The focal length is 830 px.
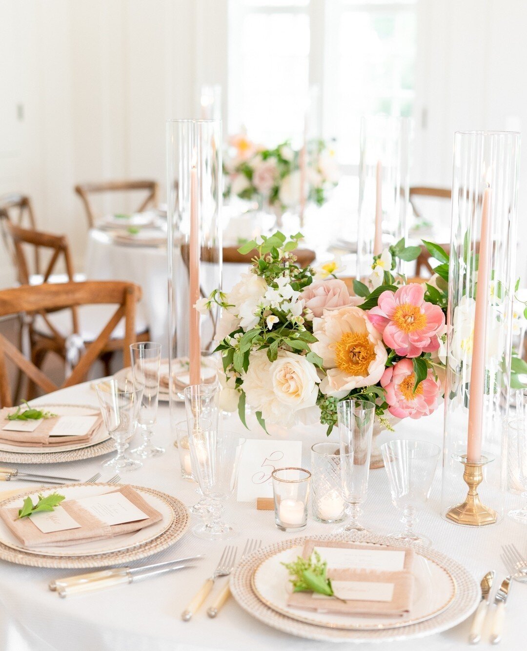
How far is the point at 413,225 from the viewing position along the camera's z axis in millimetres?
3795

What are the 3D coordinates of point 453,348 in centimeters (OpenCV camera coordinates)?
(28, 3, 121)

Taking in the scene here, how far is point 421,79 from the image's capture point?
5125 millimetres

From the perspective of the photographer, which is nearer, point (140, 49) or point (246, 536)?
point (246, 536)

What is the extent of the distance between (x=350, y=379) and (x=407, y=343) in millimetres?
102

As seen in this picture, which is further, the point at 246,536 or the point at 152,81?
the point at 152,81

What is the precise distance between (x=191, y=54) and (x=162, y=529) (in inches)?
194

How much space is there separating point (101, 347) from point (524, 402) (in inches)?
47.8

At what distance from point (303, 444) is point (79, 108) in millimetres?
5022

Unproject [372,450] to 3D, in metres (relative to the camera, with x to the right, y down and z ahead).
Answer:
(0.19, 0.21, 1.41)

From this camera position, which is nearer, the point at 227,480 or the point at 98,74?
the point at 227,480

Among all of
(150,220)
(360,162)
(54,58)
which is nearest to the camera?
(360,162)

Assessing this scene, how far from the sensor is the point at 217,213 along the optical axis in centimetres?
152

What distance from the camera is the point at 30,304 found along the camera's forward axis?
2227 mm

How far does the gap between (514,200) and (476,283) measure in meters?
0.13

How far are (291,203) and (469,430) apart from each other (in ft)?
8.24

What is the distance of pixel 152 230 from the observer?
377 cm

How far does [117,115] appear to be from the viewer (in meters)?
5.90

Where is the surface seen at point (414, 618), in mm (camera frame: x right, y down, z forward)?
(167, 324, 916)

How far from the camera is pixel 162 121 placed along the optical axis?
577cm

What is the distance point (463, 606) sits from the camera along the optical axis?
954 mm

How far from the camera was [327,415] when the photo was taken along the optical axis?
1281mm

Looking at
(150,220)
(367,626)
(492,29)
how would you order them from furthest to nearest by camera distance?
1. (492,29)
2. (150,220)
3. (367,626)
